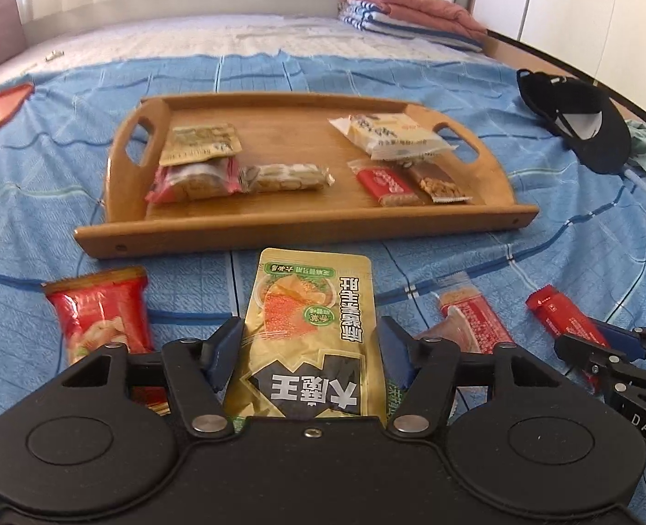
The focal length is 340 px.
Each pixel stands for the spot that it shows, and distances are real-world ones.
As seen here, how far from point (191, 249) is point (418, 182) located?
0.623 feet

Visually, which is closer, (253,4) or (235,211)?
(235,211)

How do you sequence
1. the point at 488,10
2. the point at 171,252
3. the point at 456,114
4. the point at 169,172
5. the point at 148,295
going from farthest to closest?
the point at 488,10 → the point at 456,114 → the point at 169,172 → the point at 171,252 → the point at 148,295

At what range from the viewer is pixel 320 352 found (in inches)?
5.16

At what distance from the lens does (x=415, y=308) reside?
0.206m

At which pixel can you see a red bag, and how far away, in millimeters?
(100, 314), 130 millimeters

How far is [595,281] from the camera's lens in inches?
9.76

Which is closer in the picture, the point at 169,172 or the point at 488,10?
the point at 169,172

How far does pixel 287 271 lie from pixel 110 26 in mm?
1581

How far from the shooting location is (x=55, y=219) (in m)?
0.204

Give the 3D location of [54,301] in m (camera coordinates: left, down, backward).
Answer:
(0.135, 0.022, -0.134)

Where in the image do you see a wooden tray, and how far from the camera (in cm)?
(296, 229), 21.7 cm

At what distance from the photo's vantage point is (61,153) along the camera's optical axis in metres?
0.264

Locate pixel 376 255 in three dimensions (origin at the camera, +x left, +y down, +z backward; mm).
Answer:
(-37, -4, -236)

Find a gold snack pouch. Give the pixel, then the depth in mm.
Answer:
(310, 314), 143 mm

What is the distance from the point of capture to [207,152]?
0.786 ft

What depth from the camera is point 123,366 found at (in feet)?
0.252

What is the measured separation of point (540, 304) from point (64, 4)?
1.805 meters

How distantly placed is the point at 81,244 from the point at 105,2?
5.000 ft

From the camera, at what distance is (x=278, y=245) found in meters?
0.224
